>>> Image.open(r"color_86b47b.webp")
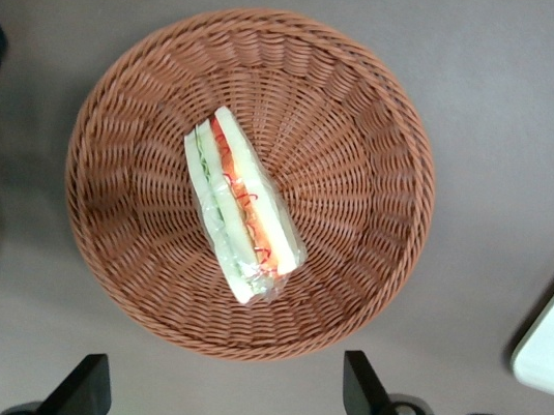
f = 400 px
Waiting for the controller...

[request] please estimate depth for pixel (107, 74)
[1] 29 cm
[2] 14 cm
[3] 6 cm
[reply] [1] 29 cm
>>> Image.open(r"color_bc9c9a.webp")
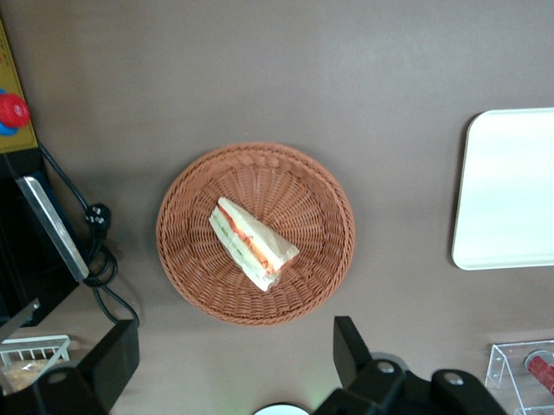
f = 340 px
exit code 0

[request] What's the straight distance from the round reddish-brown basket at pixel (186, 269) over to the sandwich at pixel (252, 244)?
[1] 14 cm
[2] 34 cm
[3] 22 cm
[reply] [1] 14 cm
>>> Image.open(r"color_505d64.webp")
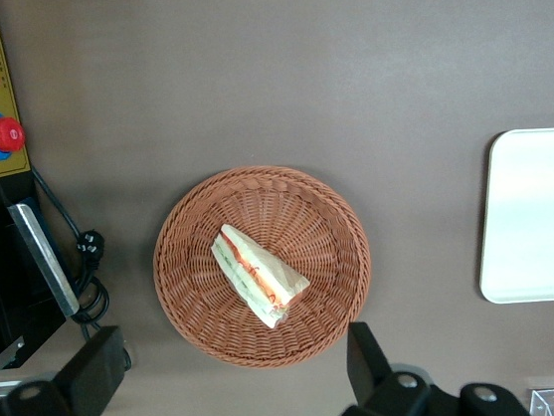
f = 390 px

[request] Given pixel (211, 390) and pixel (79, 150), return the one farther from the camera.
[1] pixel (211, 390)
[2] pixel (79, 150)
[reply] [1] pixel (211, 390)
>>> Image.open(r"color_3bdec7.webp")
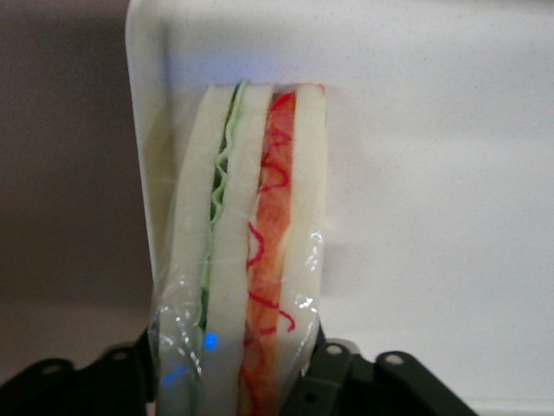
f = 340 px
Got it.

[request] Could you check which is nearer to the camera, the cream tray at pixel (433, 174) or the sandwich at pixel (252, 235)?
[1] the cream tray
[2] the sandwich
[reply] [2] the sandwich
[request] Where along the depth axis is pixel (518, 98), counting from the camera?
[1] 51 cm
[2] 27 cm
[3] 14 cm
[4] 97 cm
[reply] [3] 14 cm
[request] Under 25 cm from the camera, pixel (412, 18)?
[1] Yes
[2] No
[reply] [1] Yes
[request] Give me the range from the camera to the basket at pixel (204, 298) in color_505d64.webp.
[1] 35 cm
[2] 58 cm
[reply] [2] 58 cm
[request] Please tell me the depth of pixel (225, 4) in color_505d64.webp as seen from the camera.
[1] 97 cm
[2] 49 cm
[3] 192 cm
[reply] [2] 49 cm
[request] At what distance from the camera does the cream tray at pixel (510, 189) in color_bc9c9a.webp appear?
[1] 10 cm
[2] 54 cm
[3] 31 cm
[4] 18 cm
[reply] [2] 54 cm
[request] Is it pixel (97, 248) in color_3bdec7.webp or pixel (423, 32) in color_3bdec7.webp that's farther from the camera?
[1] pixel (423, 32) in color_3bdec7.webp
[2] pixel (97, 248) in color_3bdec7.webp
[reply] [2] pixel (97, 248) in color_3bdec7.webp
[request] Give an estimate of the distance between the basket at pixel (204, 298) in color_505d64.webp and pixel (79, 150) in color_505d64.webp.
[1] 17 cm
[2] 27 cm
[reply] [2] 27 cm
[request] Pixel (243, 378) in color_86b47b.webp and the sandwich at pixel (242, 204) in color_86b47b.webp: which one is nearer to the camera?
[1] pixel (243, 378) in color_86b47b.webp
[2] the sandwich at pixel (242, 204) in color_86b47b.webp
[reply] [2] the sandwich at pixel (242, 204) in color_86b47b.webp
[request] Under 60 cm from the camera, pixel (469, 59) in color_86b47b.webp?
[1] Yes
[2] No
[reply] [1] Yes
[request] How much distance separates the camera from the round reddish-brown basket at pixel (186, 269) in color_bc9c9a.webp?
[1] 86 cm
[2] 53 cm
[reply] [2] 53 cm
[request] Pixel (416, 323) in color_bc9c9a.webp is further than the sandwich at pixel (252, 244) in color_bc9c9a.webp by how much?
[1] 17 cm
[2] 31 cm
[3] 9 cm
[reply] [1] 17 cm
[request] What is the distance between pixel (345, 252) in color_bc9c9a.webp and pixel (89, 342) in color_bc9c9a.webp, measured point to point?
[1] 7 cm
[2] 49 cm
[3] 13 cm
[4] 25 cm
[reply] [2] 49 cm
